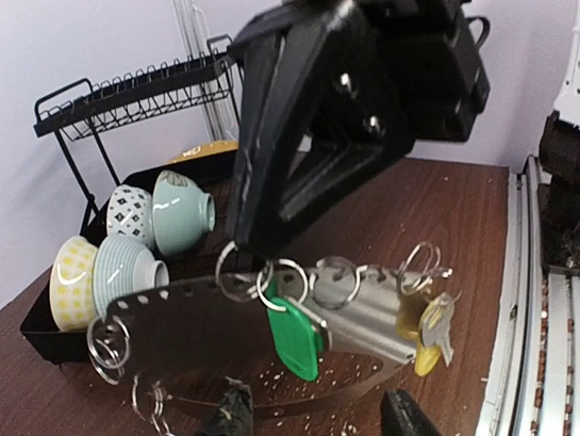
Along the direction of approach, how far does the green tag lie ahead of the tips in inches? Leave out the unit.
1.3
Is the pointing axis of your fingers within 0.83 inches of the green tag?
yes
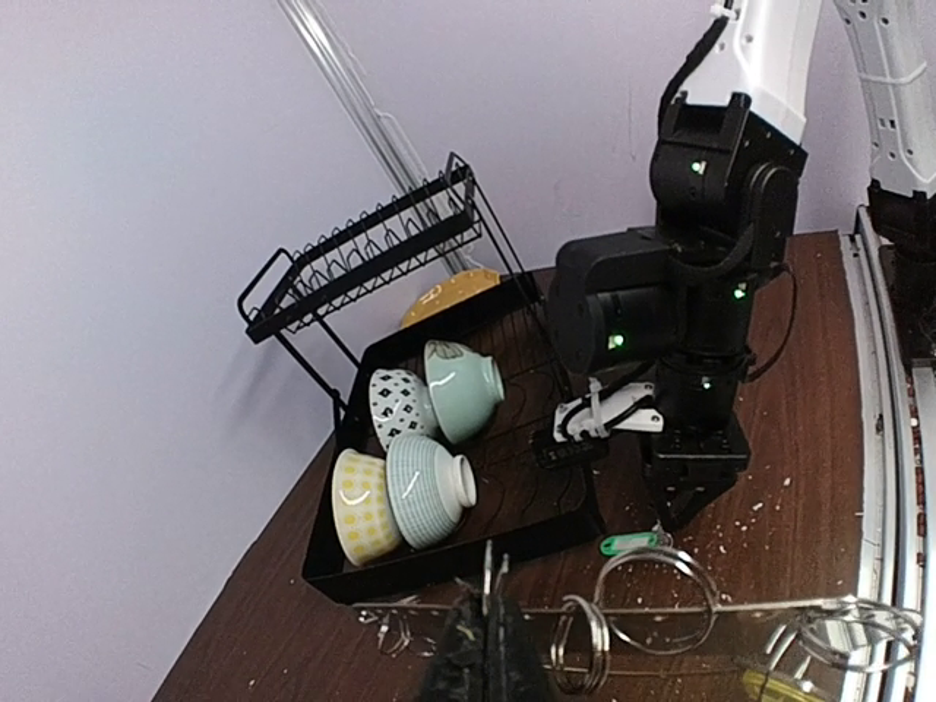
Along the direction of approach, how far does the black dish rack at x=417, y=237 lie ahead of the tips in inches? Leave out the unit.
14.2
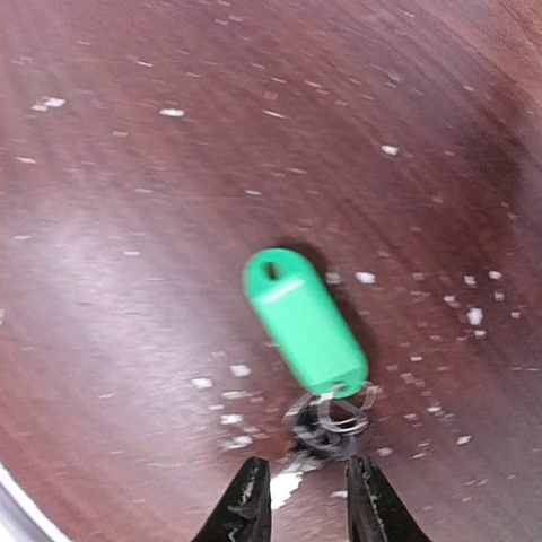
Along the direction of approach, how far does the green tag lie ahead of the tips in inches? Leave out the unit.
1.2
